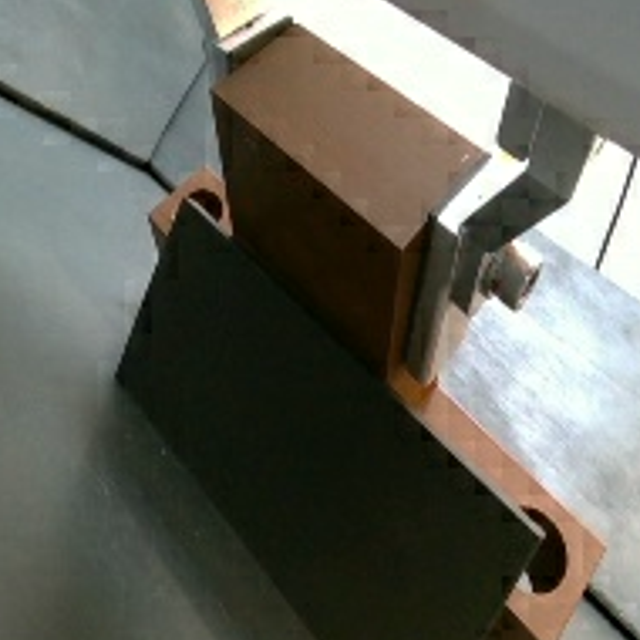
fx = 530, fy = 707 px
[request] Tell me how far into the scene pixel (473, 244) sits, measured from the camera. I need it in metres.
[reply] The camera is 0.099 metres from pixel (473, 244).
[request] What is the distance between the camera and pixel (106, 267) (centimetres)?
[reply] Estimated at 23.8 centimetres.
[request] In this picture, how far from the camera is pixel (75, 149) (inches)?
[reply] It's 15.4 inches away.
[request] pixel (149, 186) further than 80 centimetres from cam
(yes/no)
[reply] no
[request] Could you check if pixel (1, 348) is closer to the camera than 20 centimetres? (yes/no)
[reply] yes
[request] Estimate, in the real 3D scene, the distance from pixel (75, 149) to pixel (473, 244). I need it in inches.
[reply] Close to 14.5 inches.
